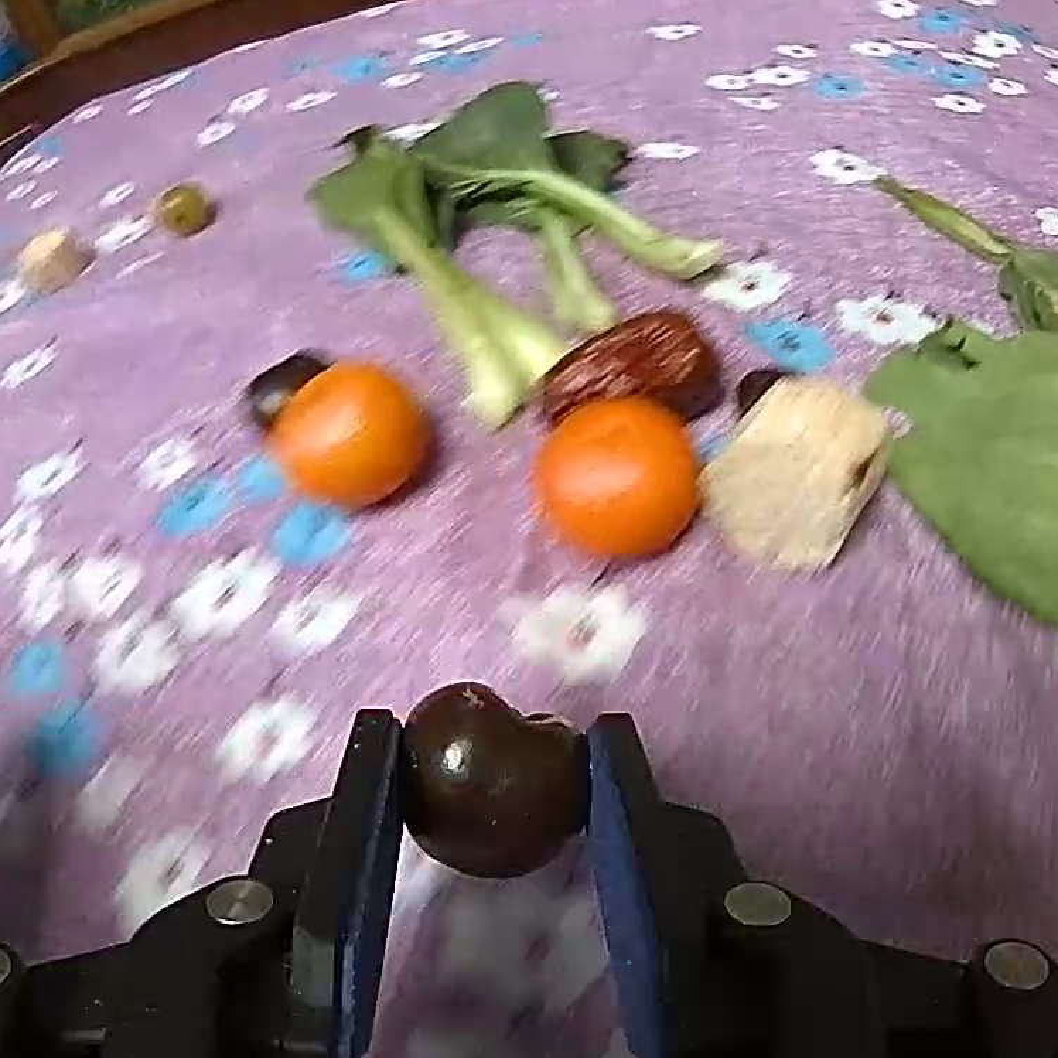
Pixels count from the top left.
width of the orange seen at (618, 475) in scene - 3.3 cm
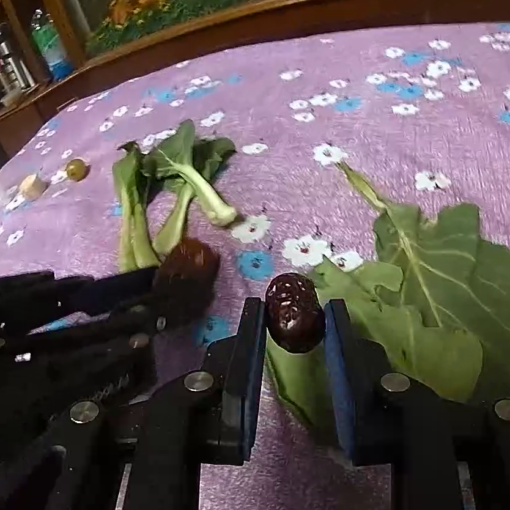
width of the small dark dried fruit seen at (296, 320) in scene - 1.8 cm
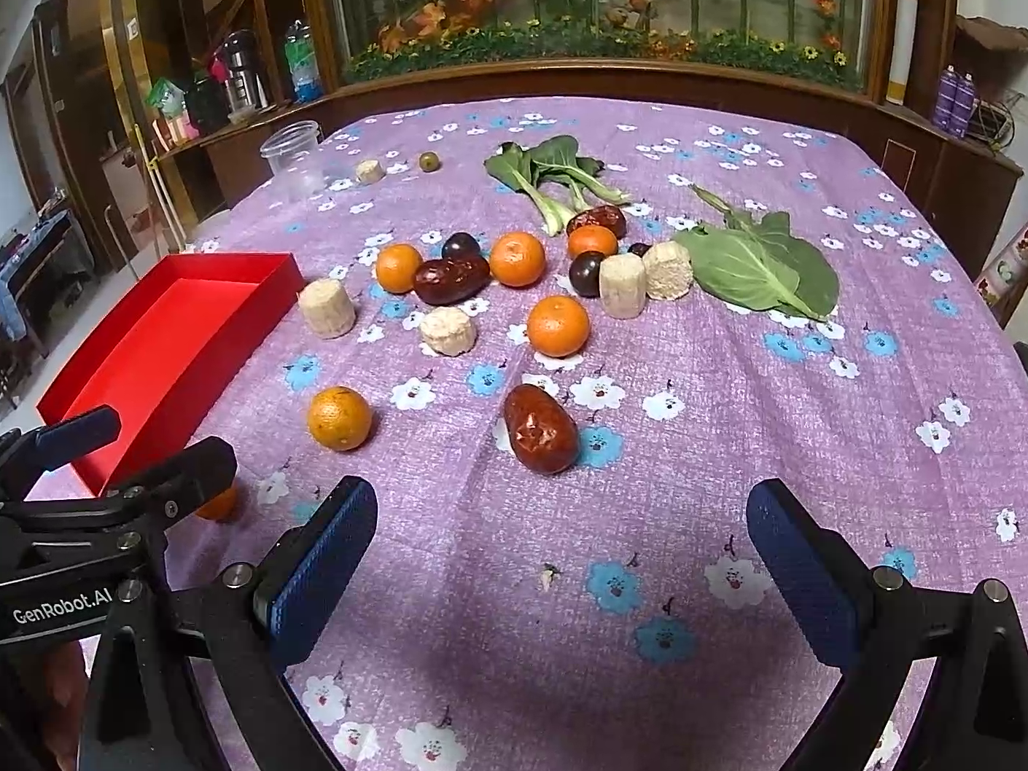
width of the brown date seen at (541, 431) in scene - 2.8 cm
